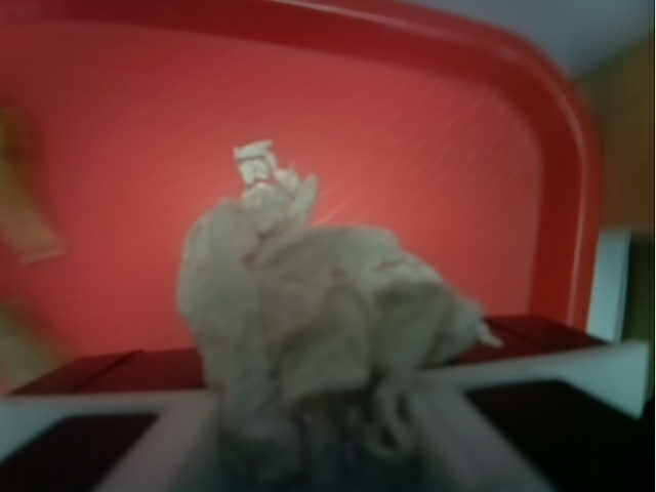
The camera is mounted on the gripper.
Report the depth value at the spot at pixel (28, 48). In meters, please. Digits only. 0.125
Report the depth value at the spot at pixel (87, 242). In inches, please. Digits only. 5.1
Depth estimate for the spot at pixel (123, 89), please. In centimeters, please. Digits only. 13.0
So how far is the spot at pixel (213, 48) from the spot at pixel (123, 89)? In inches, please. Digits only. 1.6
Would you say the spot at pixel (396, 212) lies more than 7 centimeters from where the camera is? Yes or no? yes
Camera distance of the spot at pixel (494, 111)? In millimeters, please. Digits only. 145
